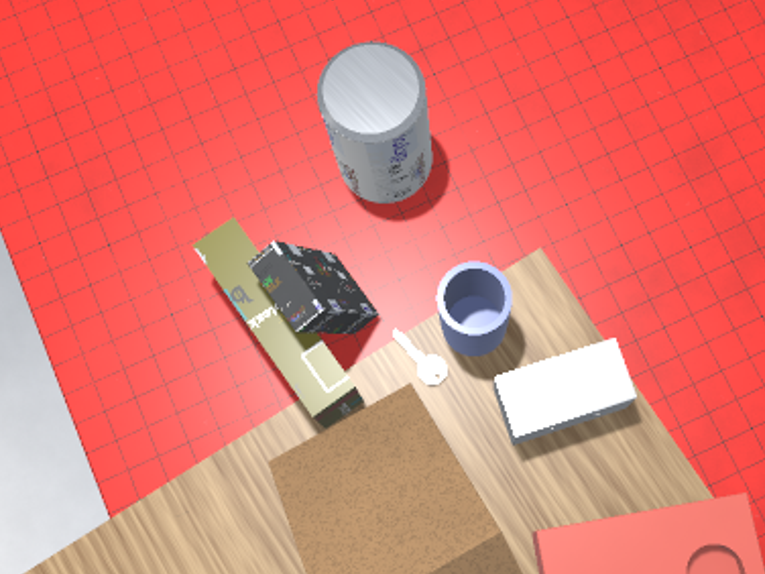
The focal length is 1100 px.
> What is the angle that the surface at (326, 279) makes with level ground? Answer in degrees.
72°
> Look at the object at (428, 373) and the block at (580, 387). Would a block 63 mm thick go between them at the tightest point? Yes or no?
no
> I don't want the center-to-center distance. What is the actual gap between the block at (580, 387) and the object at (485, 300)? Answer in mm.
22 mm
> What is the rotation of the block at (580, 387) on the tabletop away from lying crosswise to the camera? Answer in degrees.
17°
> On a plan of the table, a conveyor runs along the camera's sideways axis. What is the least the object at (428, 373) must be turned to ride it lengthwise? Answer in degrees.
47°
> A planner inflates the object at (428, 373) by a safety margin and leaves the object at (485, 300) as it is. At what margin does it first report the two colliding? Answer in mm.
11 mm
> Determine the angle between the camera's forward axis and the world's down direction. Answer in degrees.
15°
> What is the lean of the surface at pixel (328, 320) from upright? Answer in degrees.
1°
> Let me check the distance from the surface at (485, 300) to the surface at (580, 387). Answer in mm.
96 mm
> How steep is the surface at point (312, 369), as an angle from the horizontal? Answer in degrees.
0°
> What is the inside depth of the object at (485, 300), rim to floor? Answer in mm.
69 mm
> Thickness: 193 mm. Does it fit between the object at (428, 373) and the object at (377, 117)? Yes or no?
no
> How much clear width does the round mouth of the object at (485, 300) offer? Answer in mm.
38 mm
